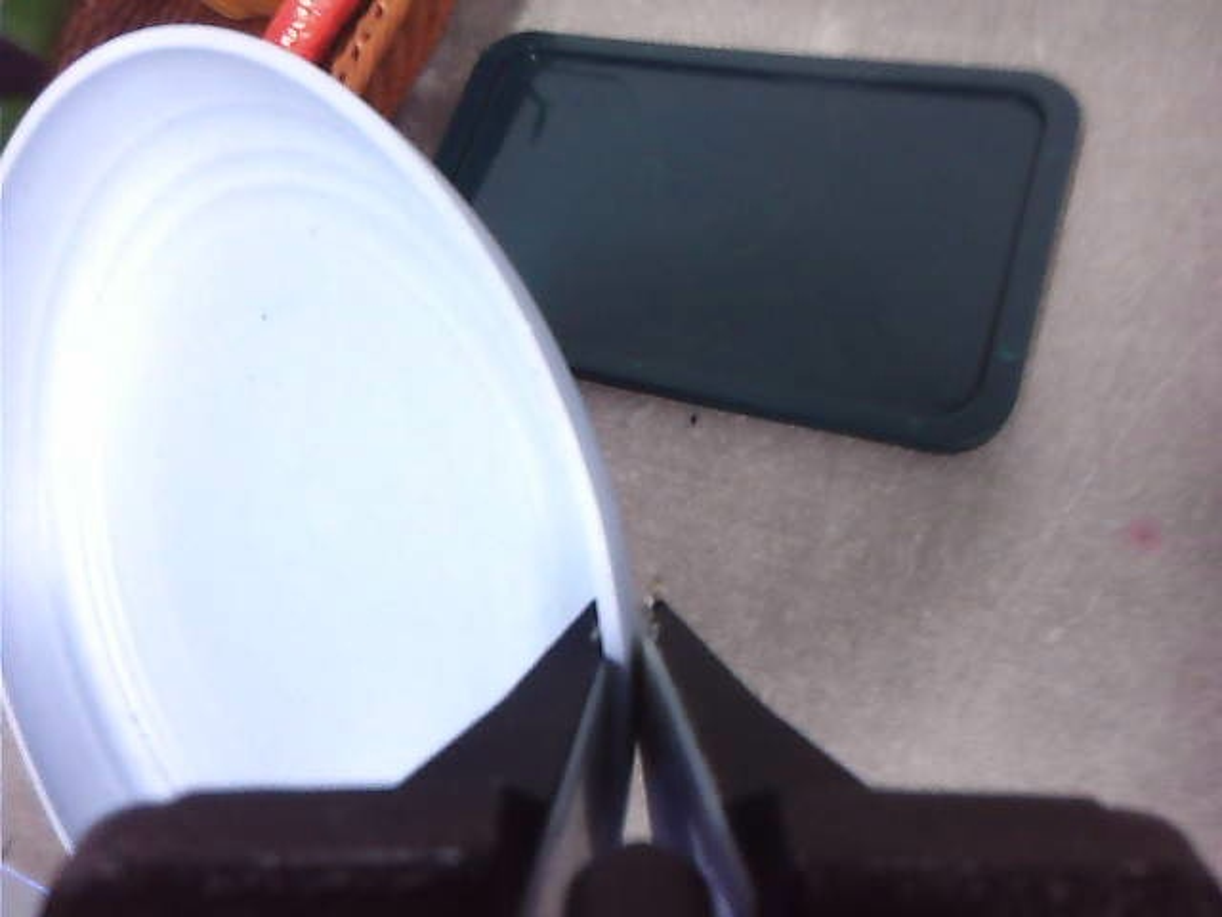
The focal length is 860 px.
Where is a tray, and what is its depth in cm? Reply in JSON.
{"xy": [764, 218], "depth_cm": 36.0}
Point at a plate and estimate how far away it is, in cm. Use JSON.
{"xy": [289, 440], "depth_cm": 17.7}
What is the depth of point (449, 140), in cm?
41.9
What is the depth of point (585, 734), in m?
0.092
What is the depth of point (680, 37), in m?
0.409
